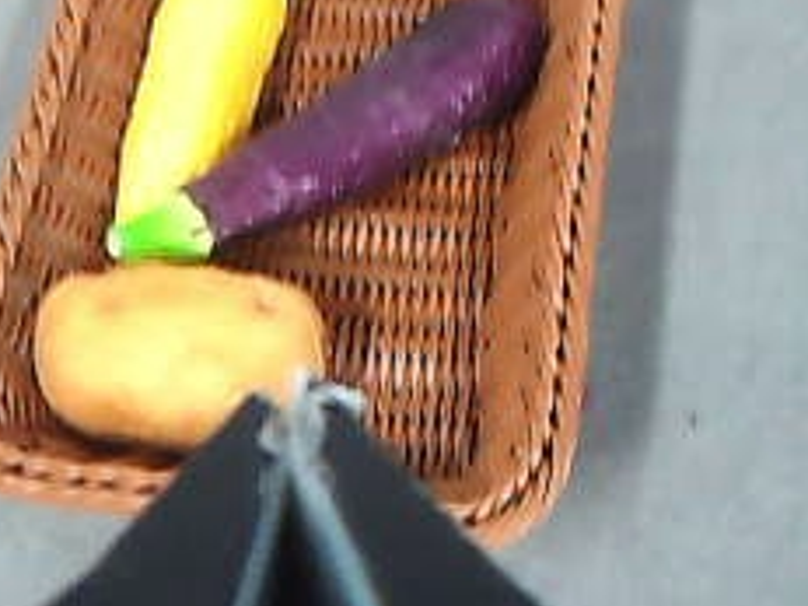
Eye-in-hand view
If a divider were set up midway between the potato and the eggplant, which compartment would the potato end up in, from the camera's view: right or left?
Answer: Left.
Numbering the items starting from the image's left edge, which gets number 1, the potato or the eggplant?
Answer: The potato.
